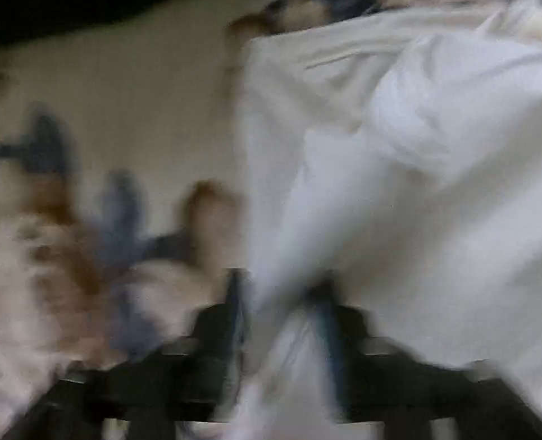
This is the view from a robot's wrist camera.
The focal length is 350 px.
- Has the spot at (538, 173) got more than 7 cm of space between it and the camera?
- Yes.
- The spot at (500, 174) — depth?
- Somewhere near 11.7 cm.
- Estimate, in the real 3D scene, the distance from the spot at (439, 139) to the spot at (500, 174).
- Approximately 3.1 cm.
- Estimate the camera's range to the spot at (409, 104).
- Close to 11.3 cm.
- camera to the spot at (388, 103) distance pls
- I'd say 11.3 cm.
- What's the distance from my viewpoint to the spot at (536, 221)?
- That's 11.7 cm.
